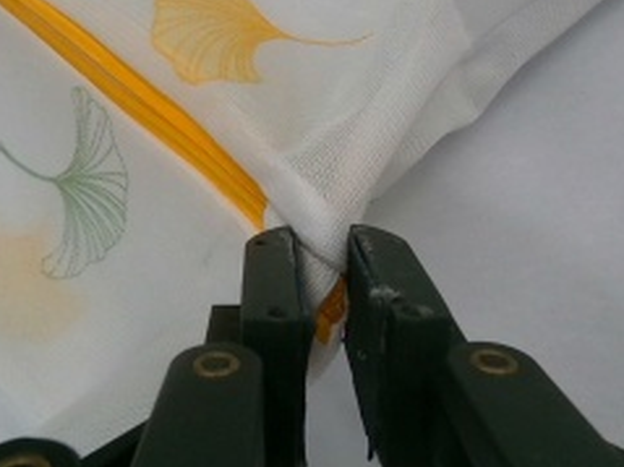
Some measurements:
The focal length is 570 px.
- I want to know how far the point at (215, 413) is from the camera. Report lengths in inches. Number only.
= 2.4
- Say the depth of the point at (442, 220). Report lengths in inches. Number only.
= 5.8
- I'd like the distance from the camera to the point at (593, 61). Report lengths in inches. Number only.
= 6.0
